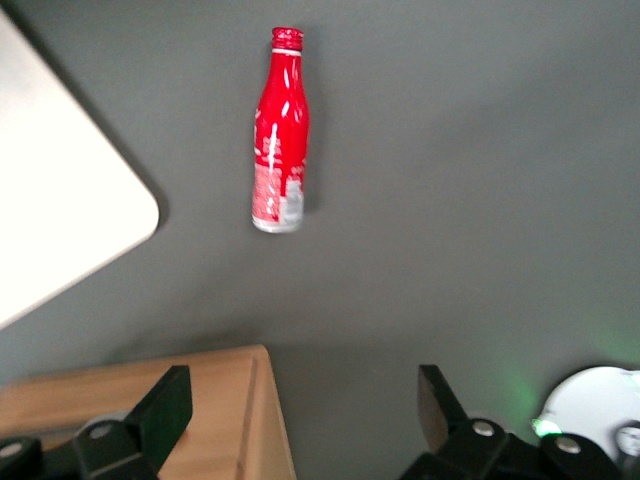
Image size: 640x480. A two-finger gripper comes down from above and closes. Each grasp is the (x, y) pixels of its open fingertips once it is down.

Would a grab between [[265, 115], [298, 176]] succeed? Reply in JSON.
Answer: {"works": false, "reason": "too_narrow"}

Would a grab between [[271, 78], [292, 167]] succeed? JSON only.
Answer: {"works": false, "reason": "too_narrow"}

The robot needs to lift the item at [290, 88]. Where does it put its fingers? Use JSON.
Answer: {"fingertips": [[244, 132], [317, 138]]}

